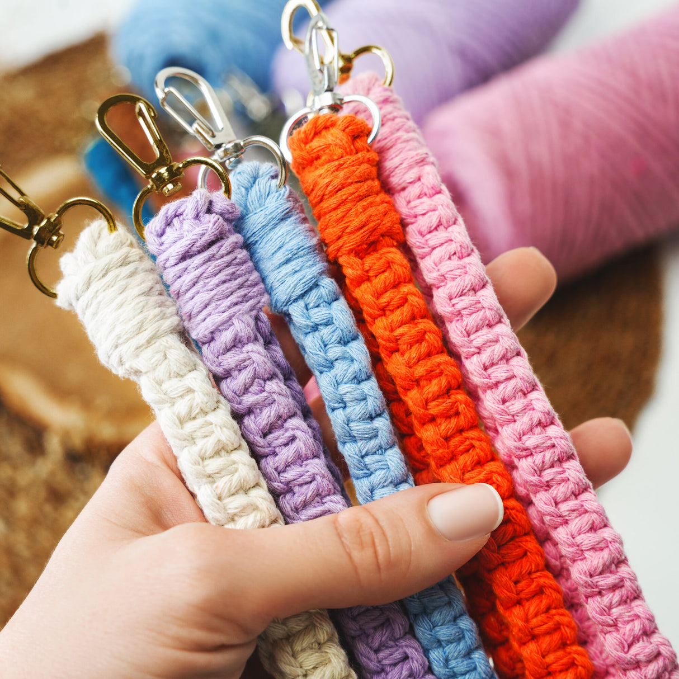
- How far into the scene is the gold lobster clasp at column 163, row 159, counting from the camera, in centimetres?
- Approximately 18.2 cm.
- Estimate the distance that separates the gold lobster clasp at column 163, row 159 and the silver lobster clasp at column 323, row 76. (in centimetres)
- Approximately 3.9 cm.
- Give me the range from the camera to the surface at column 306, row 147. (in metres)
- Approximately 0.183 m.
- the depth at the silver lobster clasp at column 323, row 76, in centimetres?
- Approximately 19.4 cm.
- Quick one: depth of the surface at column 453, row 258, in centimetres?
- Approximately 18.3 cm.
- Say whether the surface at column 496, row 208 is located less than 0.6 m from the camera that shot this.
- Yes.
